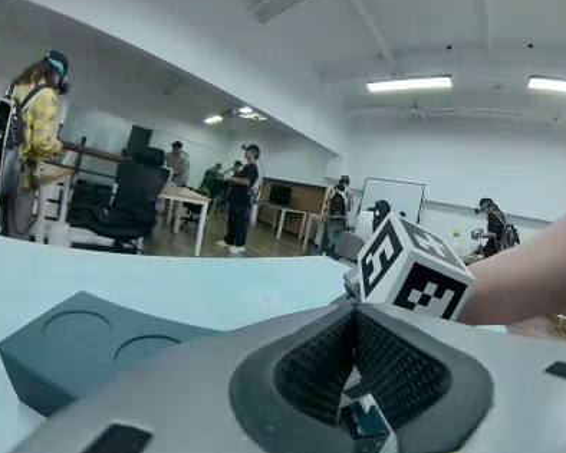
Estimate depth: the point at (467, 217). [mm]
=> 2712 mm
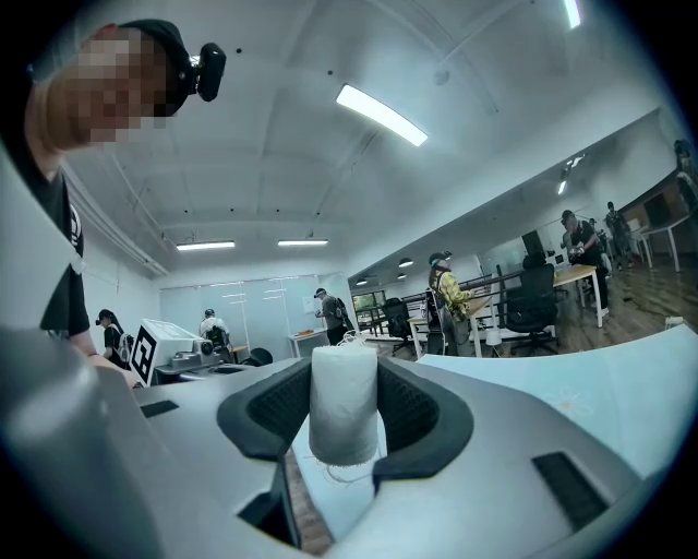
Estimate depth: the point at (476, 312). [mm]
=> 1557 mm
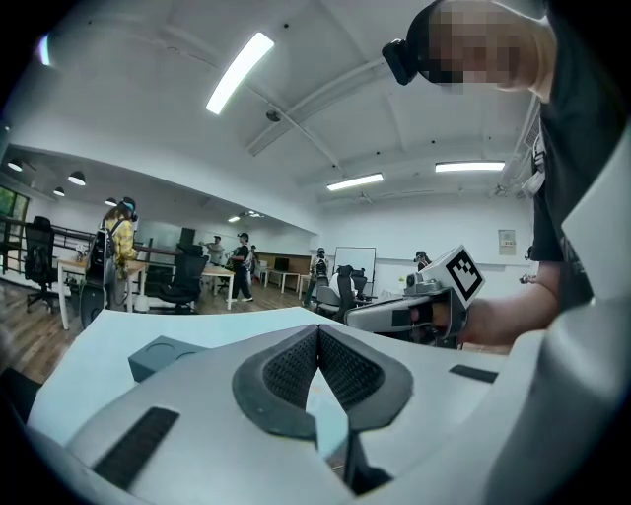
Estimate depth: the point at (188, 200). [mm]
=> 4816 mm
